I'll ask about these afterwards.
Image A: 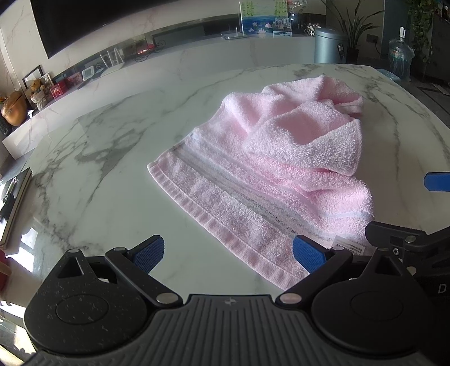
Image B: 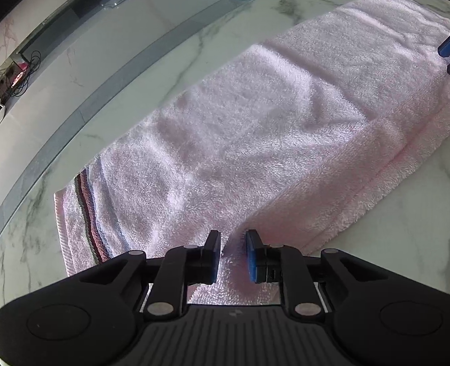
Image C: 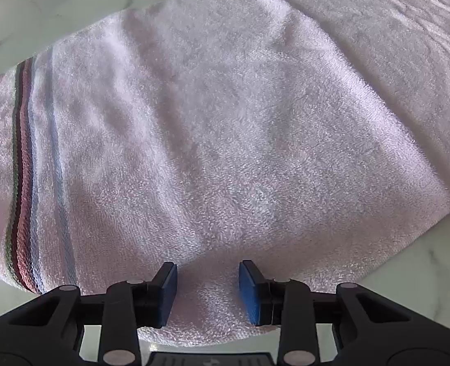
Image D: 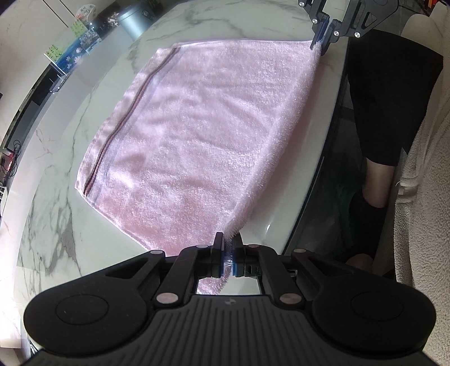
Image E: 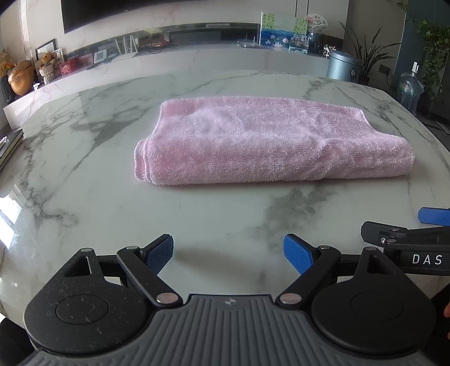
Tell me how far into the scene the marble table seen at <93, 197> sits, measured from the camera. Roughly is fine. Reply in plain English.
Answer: The camera sees the marble table seen at <93, 197> at a depth of 190 millimetres.
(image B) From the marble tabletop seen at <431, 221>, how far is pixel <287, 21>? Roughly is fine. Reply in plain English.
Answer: The distance separating the marble tabletop seen at <431, 221> and pixel <287, 21> is roughly 292 millimetres.
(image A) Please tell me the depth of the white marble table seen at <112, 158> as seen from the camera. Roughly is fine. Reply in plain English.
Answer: The distance between the lens and the white marble table seen at <112, 158> is 317 millimetres.
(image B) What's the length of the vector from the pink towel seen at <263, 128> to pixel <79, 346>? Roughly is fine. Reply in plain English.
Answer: A straight line from the pink towel seen at <263, 128> to pixel <79, 346> would be 201 millimetres long.
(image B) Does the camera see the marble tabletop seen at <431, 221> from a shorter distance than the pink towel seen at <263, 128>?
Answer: yes
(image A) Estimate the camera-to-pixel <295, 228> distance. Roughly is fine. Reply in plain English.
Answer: Along the camera's viewing axis, pixel <295, 228> is 199 millimetres out.
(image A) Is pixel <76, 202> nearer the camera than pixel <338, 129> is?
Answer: no
